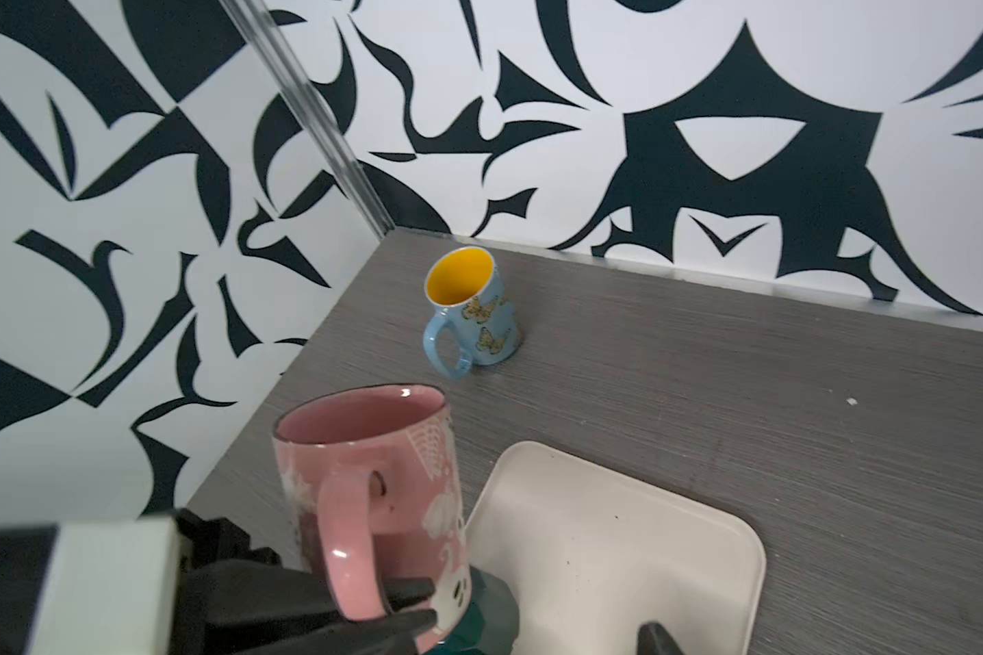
### Does the TCP fall short of the mug at (372,478) after 18 centimeters along its heading?
No

### For the mug at (372,478), what's the left/right correction for the gripper? Tell me briefly.
Relative to the jaws, the side-to-side position of the mug at (372,478) is 6.3 centimeters left.

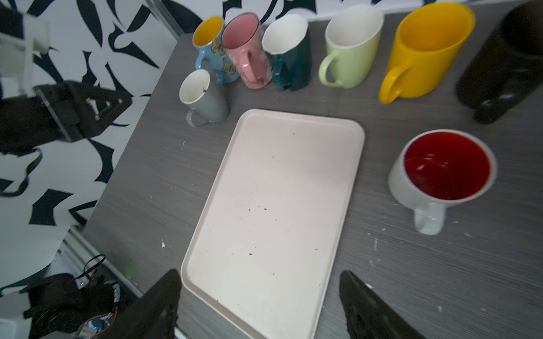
### Does the TCP fall short of the grey mug after 20 centimeters along its heading?
Yes

### For the grey mug, what's the left/right correction for the gripper? Tell me briefly.
Relative to the jaws, the side-to-side position of the grey mug is 11.3 centimeters left.

